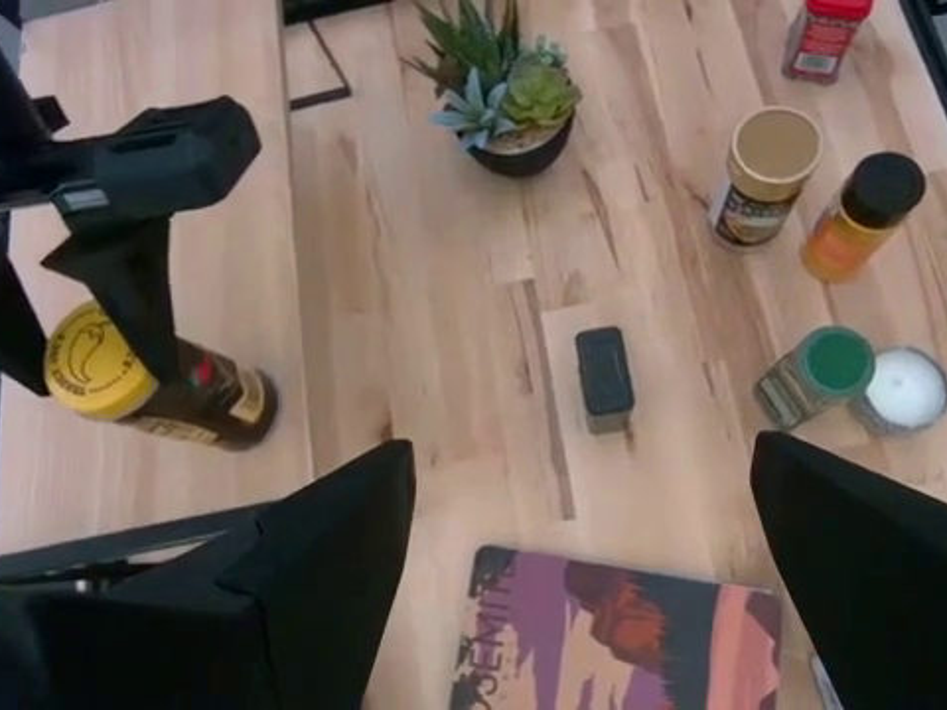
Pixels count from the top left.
Should the hand be moved left or right to match up with the yellow lid at (89, 365)?
left
Give the along-axis distance from the fingertip plane to the yellow lid at (89, 365). I need it in centimetres.
14.2
